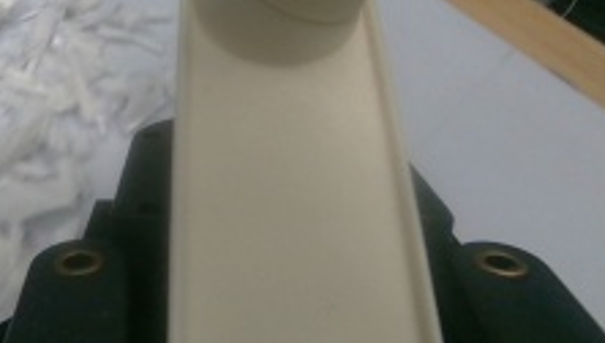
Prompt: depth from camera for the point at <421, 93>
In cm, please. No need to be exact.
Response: 31 cm

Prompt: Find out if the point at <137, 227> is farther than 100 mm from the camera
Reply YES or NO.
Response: NO

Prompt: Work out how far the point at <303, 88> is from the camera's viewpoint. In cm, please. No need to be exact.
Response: 9 cm

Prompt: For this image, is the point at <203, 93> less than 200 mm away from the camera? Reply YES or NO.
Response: YES

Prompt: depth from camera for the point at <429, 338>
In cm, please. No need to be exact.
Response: 7 cm

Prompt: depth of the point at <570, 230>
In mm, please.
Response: 291 mm

